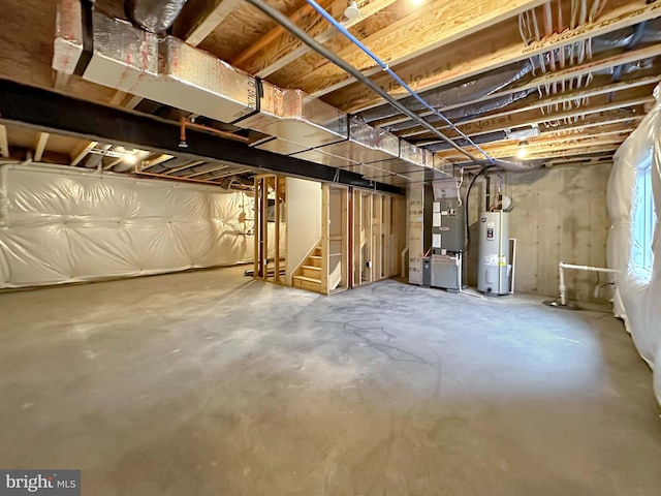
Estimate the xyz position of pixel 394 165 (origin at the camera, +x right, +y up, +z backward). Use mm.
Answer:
(887, 1147, -4039)

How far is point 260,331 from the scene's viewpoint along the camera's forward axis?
3227mm

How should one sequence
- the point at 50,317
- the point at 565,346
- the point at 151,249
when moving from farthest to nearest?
the point at 151,249, the point at 50,317, the point at 565,346

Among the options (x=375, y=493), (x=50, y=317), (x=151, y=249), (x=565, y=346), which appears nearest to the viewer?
(x=375, y=493)

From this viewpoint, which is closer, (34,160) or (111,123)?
(111,123)

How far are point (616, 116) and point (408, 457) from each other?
12.5ft

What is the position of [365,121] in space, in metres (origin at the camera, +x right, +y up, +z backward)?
(0.36, 1.30, -2.97)

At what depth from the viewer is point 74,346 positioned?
2.78 m

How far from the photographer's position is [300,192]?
223 inches

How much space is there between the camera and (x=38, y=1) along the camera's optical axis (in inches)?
60.2

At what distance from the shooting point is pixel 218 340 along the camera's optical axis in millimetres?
2949

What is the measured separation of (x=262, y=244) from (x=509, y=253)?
193 inches

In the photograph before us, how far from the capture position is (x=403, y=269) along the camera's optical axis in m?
6.77

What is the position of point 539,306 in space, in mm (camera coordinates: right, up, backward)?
(3111, -868, -4301)

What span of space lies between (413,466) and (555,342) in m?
2.41

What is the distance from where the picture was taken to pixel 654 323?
210cm

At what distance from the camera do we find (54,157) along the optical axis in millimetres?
5391

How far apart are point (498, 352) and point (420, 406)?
1244 mm

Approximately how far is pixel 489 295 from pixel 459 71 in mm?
4013

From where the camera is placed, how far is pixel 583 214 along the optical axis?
475 centimetres

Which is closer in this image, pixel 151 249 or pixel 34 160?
pixel 34 160

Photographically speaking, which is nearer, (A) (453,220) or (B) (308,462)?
(B) (308,462)

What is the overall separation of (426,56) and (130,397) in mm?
3187
